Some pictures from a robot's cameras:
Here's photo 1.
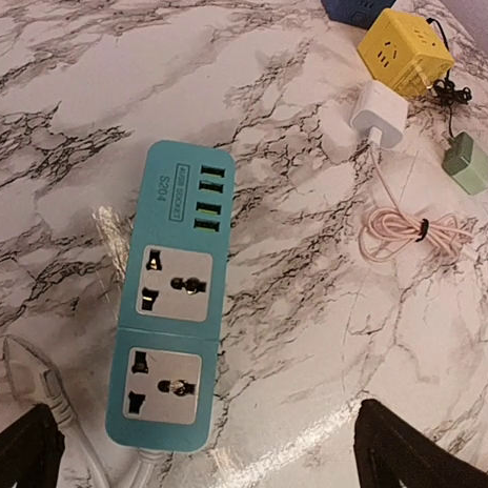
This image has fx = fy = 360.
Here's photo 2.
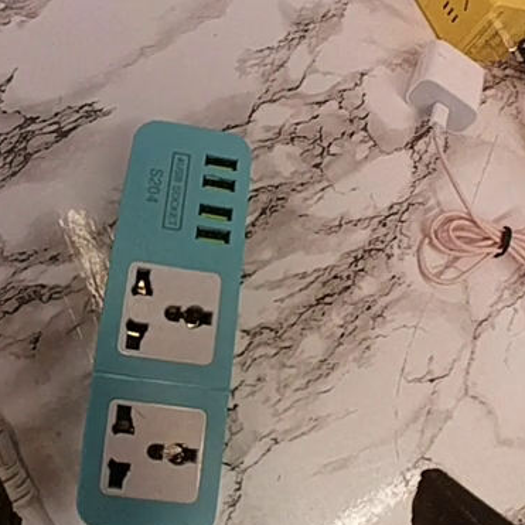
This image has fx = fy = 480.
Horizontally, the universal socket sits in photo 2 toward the left.
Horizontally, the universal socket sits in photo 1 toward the left.
